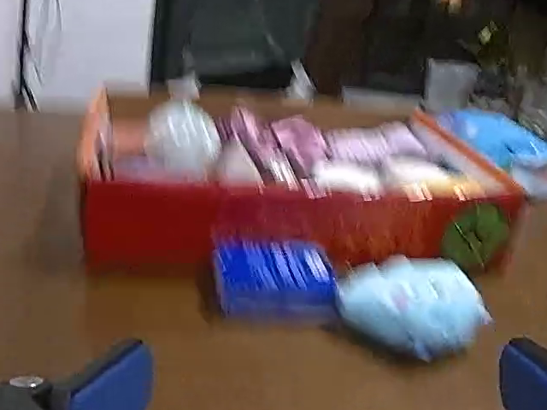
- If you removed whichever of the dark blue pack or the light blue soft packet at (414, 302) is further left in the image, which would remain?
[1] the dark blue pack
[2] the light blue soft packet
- [2]
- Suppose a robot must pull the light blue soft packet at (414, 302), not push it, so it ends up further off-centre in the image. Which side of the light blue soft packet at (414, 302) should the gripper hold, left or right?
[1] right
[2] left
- [1]
